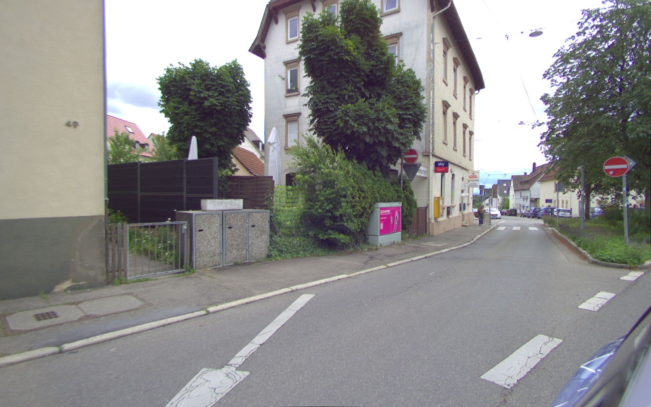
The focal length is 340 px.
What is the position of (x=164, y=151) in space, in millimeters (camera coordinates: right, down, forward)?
(-13515, -3982, 29060)

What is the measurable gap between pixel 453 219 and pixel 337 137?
11.5 meters

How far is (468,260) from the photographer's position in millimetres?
9205

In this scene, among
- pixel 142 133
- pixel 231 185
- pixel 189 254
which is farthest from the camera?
pixel 142 133

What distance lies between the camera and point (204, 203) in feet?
26.0

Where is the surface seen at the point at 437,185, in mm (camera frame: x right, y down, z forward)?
(6021, -695, 17415)

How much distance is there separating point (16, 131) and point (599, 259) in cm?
1245

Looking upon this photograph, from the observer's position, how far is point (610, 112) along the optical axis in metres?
13.8

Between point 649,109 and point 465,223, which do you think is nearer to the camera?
point 649,109

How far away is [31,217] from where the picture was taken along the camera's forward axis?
5276mm

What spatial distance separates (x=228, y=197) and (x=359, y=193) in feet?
13.9

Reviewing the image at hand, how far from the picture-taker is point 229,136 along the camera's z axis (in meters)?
20.1

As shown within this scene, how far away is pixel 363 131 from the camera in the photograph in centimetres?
1174

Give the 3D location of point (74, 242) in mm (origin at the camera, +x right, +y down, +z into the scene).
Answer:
(-4191, 703, 5718)

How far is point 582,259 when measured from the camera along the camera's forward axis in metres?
9.14

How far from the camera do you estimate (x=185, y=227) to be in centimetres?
716

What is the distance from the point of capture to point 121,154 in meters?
24.3

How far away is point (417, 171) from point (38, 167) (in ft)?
44.1

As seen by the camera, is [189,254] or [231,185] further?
[231,185]

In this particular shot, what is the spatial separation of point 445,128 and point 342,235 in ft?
40.5

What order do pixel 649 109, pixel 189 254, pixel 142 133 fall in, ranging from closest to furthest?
pixel 189 254
pixel 649 109
pixel 142 133

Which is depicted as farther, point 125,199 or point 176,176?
point 125,199

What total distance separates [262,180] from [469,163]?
2124 centimetres
